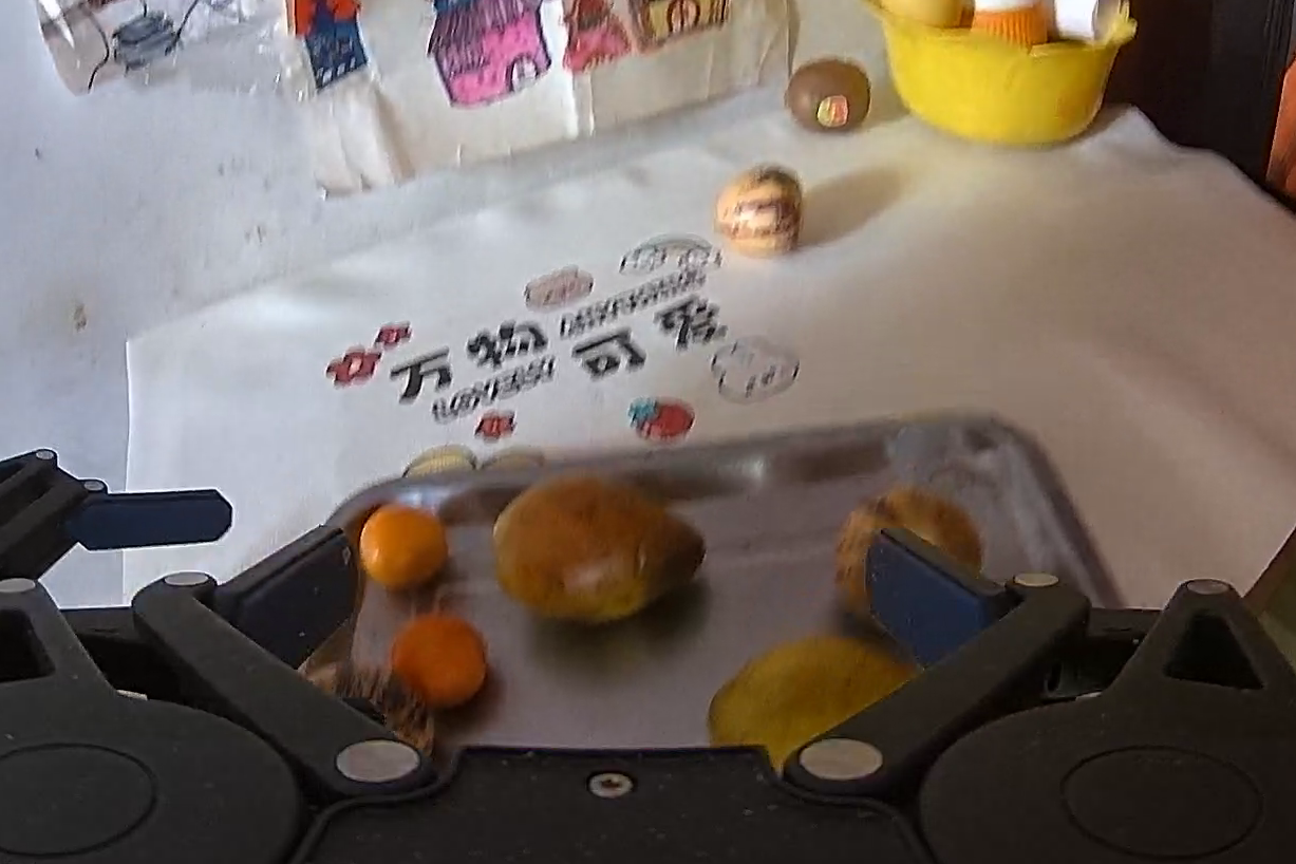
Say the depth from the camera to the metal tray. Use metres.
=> The depth is 0.259 m.
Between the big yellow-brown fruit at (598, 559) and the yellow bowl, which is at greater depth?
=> The yellow bowl is further.
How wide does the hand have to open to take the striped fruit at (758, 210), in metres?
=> Around 0.050 m, I'd say.
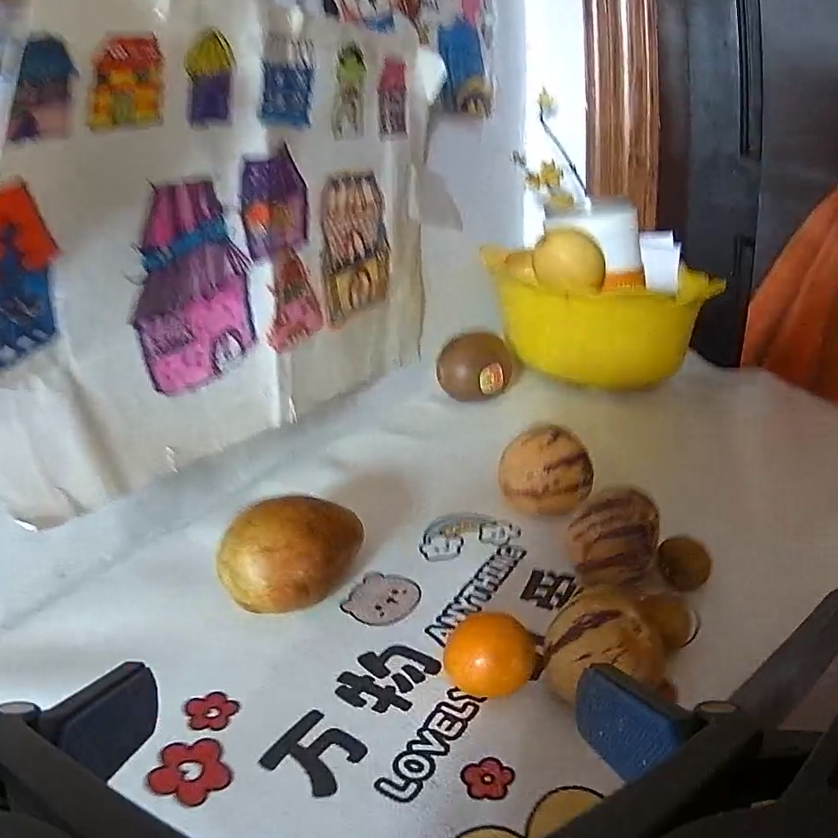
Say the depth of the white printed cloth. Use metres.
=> The depth is 0.418 m.
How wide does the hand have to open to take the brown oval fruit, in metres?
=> Around 0.066 m, I'd say.
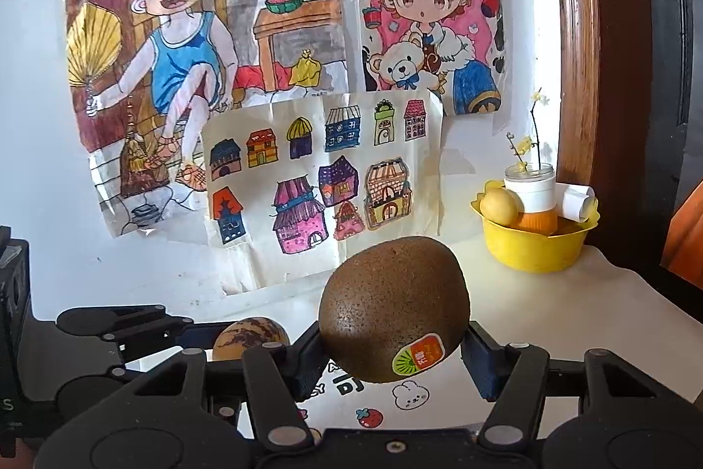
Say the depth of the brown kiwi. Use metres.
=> The depth is 0.114 m.
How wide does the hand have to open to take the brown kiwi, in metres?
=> Around 0.053 m, I'd say.
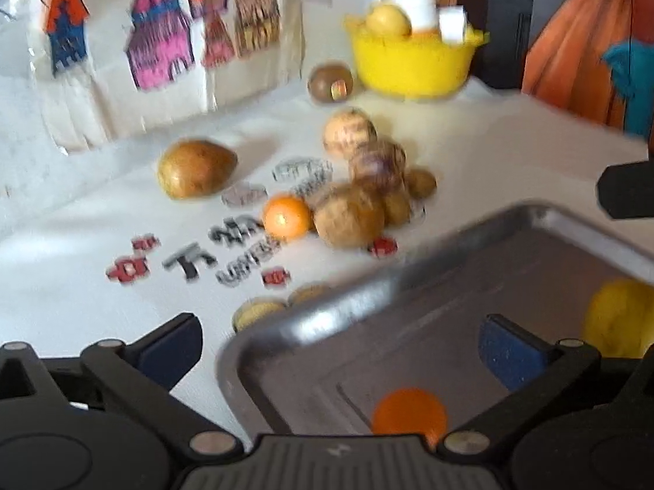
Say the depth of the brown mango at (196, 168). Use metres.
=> The depth is 0.334 m.
